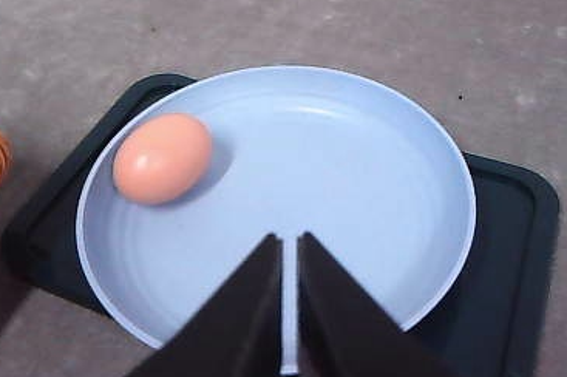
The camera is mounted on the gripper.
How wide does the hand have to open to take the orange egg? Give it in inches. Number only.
2.2
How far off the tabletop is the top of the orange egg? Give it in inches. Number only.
1.9
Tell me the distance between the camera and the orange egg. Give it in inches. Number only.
14.1
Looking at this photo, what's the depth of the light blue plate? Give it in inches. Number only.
15.7
